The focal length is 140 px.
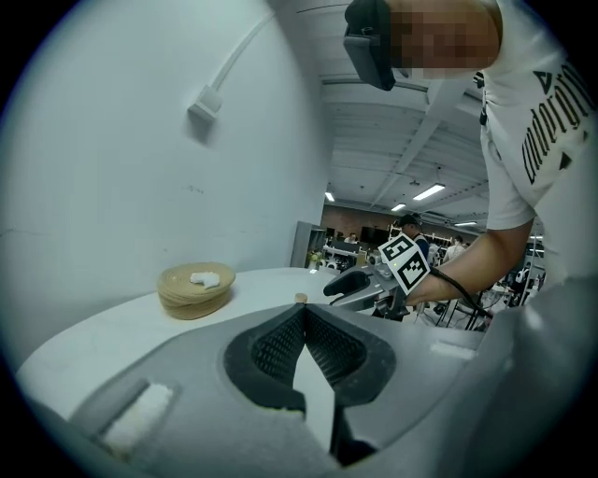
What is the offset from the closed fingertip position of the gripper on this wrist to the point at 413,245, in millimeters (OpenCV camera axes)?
(183, -40, 91)

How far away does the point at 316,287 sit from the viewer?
65.6 cm

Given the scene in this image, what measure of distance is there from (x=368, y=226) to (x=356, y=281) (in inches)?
196.77

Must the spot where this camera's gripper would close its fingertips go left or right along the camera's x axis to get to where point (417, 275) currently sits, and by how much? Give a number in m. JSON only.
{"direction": "right", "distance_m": 0.193}

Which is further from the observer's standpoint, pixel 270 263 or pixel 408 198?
pixel 408 198

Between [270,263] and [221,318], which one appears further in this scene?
[270,263]

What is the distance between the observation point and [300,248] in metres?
1.292

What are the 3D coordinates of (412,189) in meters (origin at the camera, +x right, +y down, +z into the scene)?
(3.150, -1.351, 3.242)

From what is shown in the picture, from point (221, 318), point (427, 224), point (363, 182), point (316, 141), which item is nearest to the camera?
point (221, 318)

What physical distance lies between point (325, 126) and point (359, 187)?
3010 millimetres

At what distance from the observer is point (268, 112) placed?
0.579 m

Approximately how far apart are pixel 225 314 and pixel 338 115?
2454 millimetres

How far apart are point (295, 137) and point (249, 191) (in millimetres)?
622

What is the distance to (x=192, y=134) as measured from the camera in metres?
0.309

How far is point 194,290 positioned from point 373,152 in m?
3.130

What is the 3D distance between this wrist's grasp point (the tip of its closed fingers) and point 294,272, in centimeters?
71.4

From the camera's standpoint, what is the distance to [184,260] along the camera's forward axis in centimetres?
39.0

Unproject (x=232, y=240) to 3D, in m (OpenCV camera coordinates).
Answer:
(-0.303, 0.015, 0.592)

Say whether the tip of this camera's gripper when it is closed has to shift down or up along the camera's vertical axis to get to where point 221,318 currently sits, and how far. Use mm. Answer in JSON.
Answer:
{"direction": "down", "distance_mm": 161}

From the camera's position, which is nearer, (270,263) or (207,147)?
(207,147)

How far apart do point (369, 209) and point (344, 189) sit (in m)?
1.145

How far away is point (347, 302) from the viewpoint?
23.3cm

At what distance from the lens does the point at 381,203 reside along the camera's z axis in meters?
4.622

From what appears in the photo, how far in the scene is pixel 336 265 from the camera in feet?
12.543

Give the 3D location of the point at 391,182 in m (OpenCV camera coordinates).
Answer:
(2.230, -1.331, 2.963)

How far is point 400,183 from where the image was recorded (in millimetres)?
3140

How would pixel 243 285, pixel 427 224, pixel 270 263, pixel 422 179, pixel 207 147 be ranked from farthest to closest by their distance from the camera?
pixel 427 224, pixel 422 179, pixel 270 263, pixel 243 285, pixel 207 147
